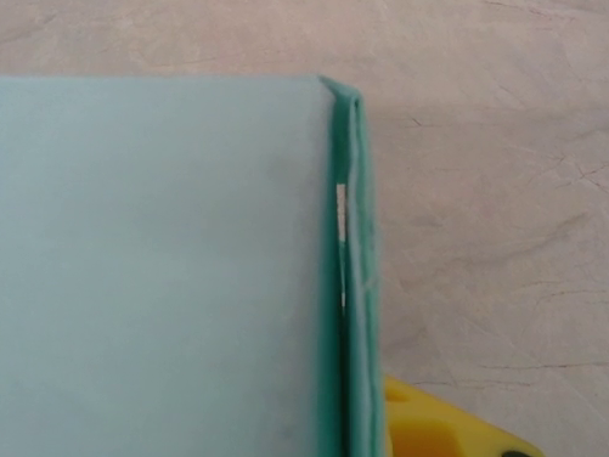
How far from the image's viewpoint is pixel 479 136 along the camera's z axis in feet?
0.81

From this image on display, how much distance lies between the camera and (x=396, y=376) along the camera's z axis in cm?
19.5

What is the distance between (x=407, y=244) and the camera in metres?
0.22

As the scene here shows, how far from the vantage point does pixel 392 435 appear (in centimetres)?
7.0

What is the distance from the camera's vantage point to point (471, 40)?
278mm

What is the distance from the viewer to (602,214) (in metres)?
0.22

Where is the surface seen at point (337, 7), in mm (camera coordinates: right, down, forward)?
(21, -142, 304)

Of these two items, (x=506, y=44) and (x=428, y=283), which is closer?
(x=428, y=283)

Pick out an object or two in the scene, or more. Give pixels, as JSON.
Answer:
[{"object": "upright doubled wall", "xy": [360, 293]}]

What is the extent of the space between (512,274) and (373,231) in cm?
6.5

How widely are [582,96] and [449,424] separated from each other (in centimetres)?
24.5

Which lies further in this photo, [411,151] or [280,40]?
[280,40]

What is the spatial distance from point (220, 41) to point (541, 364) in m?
0.25

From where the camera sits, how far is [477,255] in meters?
0.21

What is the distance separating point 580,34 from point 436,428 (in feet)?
0.94

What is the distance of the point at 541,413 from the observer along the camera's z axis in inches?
7.15

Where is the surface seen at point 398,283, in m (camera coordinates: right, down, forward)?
(0.042, 0.025, 0.213)

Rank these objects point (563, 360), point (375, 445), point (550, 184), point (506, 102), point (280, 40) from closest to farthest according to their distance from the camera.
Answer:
point (375, 445), point (563, 360), point (550, 184), point (506, 102), point (280, 40)
